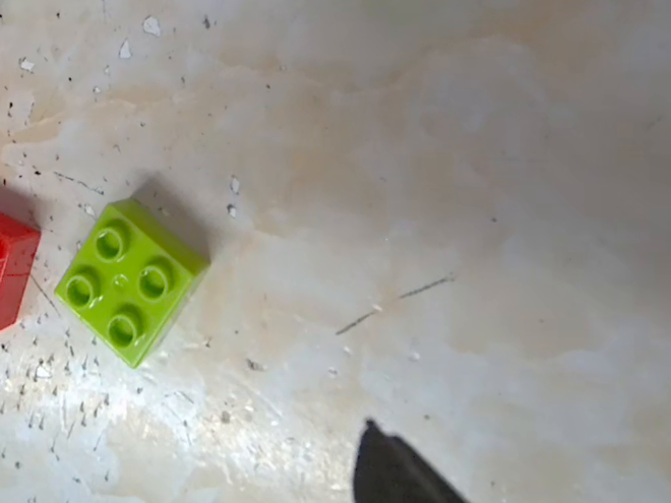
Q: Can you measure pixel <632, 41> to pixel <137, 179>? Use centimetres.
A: Estimated: 13.6 centimetres.
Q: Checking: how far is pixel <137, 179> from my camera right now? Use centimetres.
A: Somewhere near 21.0 centimetres.
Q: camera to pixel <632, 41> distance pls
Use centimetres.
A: Looks like 19.6 centimetres.
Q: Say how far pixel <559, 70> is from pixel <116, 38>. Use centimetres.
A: About 12.4 centimetres apart.
